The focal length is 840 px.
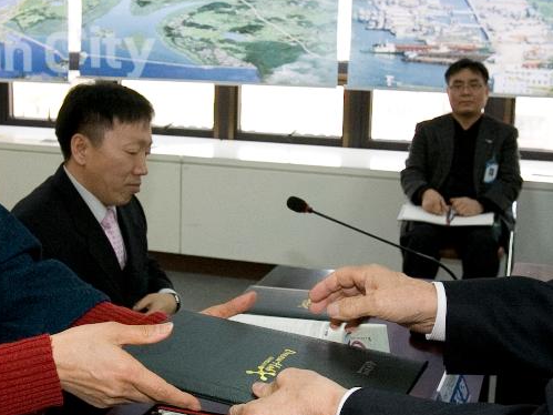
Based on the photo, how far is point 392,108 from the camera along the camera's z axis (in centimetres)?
547

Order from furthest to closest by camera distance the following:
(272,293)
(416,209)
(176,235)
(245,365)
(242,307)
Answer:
(176,235)
(416,209)
(272,293)
(242,307)
(245,365)

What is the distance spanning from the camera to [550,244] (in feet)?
15.8

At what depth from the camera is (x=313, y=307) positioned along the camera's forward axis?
1.74 metres

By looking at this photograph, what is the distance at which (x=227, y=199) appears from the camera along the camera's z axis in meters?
5.21

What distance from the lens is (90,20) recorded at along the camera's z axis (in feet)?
18.0

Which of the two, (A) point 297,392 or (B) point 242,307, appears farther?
(B) point 242,307

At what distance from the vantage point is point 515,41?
4734 millimetres

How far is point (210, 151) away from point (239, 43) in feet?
2.34

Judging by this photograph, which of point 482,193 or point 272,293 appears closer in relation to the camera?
point 272,293

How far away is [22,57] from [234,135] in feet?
5.03

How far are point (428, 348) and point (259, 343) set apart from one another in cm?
77

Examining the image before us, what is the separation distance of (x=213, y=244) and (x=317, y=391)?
4.21 metres

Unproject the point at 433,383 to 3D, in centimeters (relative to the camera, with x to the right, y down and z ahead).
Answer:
(35, 38, 189)

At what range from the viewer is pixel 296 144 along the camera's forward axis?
18.6ft

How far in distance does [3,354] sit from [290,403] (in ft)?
1.36

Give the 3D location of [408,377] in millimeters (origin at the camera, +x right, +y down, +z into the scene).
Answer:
(221, 282, 1428)

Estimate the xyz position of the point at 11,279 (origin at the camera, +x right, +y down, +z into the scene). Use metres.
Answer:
(-0.49, 0.13, 1.57)

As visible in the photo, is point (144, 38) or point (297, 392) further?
point (144, 38)

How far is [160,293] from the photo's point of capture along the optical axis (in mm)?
2603

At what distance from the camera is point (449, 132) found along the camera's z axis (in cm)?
454

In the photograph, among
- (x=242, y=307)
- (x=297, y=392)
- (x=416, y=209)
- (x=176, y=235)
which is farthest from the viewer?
(x=176, y=235)

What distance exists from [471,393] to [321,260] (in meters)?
2.87
